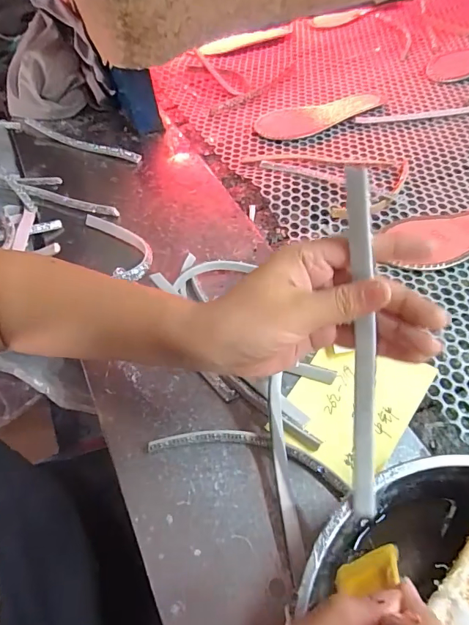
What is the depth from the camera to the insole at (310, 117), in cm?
67.6
